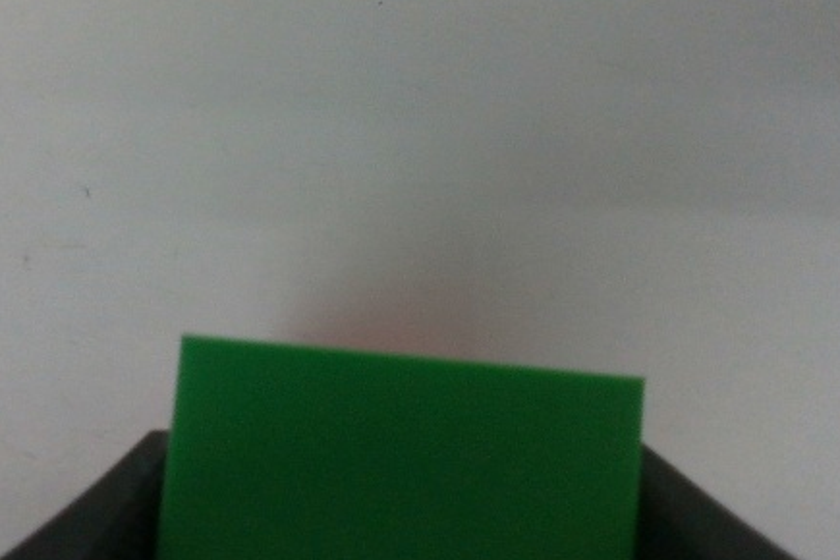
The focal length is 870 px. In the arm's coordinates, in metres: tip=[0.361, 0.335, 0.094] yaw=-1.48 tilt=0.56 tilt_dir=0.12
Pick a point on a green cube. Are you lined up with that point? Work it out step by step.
Green cube: pixel (394, 483)
Where the gripper would land: (385, 495)
Gap right in the picture ≈ 0.000 m
Gap up in the picture ≈ 0.002 m
Picture right, in the arm's axes = (cos(yaw), sin(yaw)) = (cos(-1.48), sin(-1.48)) = (0.091, -0.996)
Picture up, in the arm's axes = (-sin(yaw), cos(yaw)) = (0.996, 0.091)
Move = gap right * picture right + gap up * picture up = 0.000 * (0.091, -0.996) + 0.002 * (0.996, 0.091) = (0.002, 0.000) m
New position = tip + move = (0.361, 0.335) + (0.002, 0.000) = (0.363, 0.335) m
Length of the move = sqrt(0.002^2 + 0.000^2) = 0.002 m
Lined up (within 0.02 m)? 0.002 < 0.02, so yes
